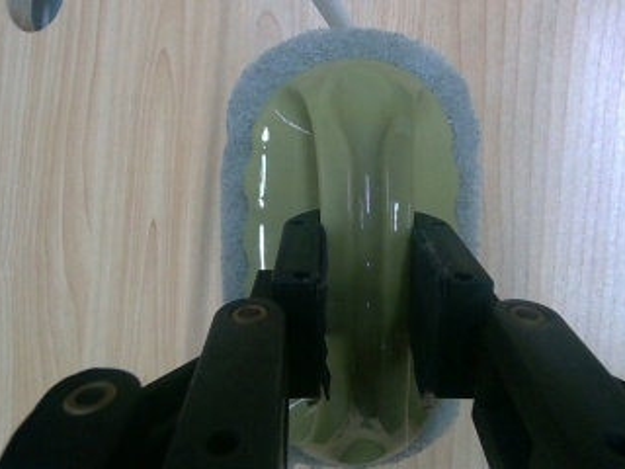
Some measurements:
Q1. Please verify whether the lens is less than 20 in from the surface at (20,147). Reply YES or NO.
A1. YES

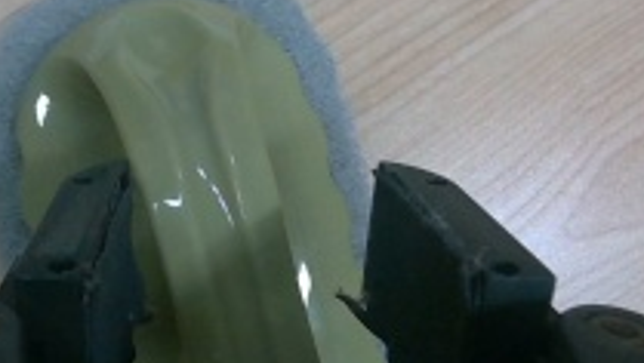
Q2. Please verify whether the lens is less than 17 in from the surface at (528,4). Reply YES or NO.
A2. YES

